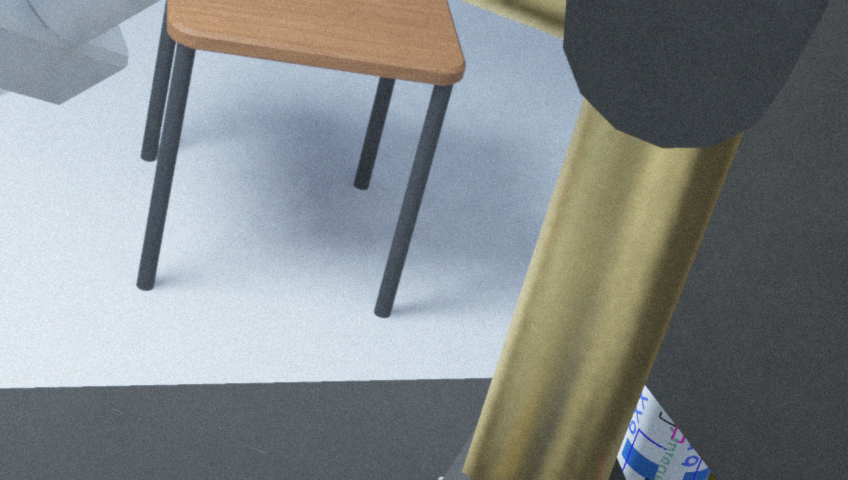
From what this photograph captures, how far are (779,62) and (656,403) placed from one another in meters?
0.418

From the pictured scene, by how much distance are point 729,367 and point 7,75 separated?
16.23 inches

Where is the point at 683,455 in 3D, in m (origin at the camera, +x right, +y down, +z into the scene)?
(0.160, 0.133, 1.042)

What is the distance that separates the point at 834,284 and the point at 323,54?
1.651 m

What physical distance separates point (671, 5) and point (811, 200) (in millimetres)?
218

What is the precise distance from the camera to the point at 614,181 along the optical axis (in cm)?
72.0

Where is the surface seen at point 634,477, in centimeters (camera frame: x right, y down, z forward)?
(13.3, 14.9, 106.3)

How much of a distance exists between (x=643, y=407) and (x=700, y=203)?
342 mm

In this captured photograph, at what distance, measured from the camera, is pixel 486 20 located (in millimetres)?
3730

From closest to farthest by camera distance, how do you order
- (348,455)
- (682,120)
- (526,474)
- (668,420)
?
(682,120) < (526,474) < (668,420) < (348,455)

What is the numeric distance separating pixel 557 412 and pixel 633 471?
0.296m

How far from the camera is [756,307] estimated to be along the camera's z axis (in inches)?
34.81

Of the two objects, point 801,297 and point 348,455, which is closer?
point 801,297

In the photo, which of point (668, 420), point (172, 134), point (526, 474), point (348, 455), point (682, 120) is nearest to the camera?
point (682, 120)

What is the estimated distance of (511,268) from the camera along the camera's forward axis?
2.916 meters

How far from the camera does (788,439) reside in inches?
34.10

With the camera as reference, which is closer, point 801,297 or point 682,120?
point 682,120

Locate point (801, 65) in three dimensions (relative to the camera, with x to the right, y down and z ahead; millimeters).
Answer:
(188, -87, 843)

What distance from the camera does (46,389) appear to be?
1085 mm

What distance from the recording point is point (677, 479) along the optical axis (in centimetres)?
105.3

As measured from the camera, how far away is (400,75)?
245.1cm

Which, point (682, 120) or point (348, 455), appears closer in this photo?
point (682, 120)

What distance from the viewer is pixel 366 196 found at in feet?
9.849
